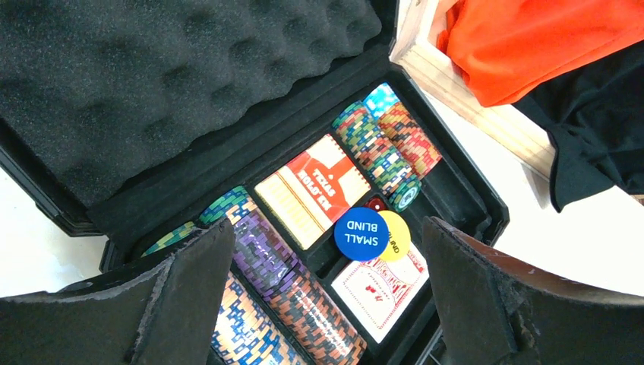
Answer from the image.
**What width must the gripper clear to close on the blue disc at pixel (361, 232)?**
~4.8 cm

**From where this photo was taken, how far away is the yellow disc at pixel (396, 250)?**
~30.0 cm

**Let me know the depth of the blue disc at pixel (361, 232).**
~28.9 cm

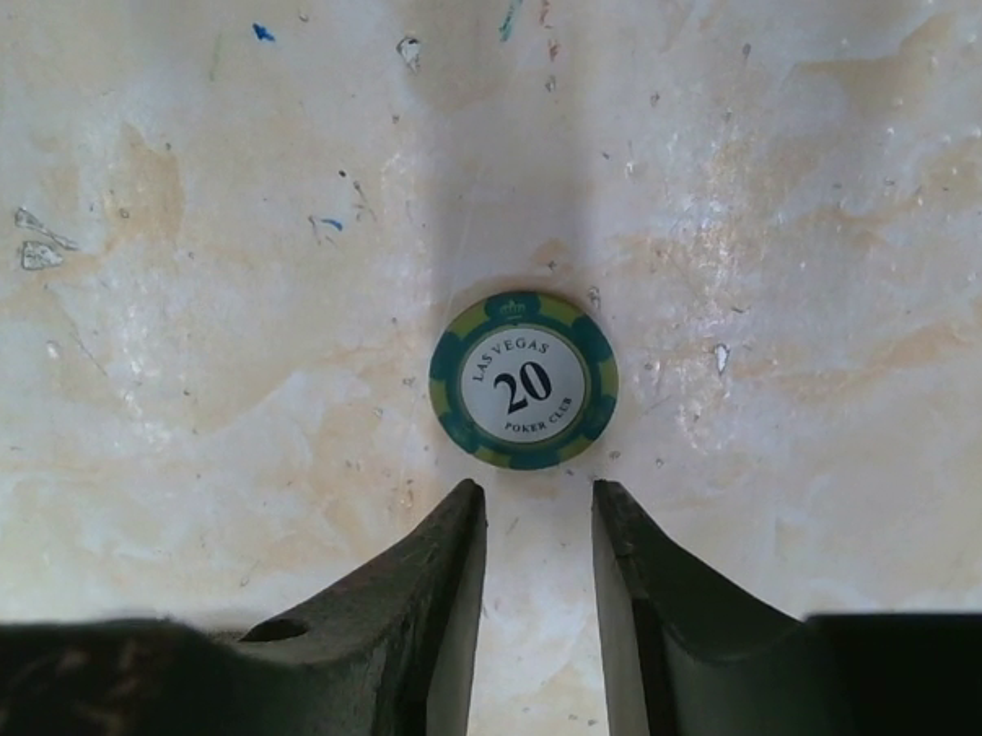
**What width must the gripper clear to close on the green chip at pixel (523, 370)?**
~4.0 cm

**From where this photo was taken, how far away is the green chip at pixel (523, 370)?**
~14.8 cm

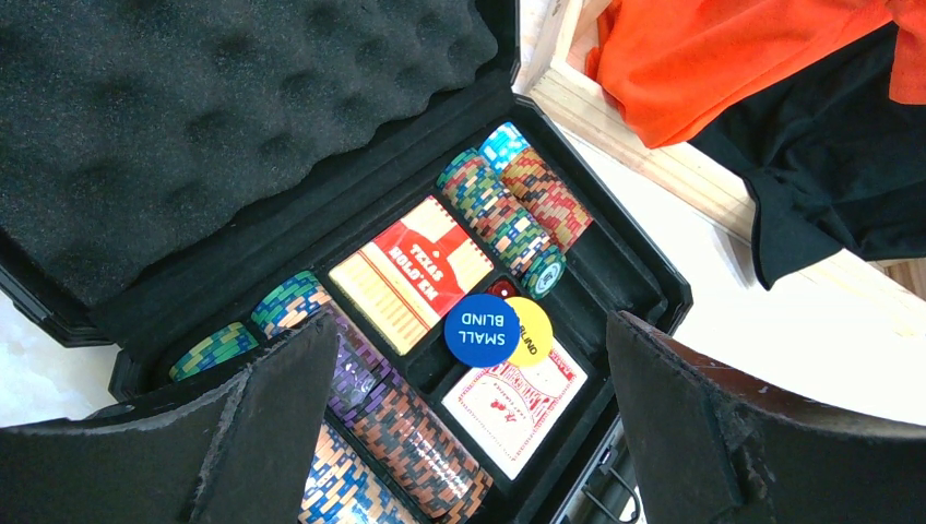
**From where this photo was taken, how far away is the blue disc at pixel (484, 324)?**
~30.2 cm

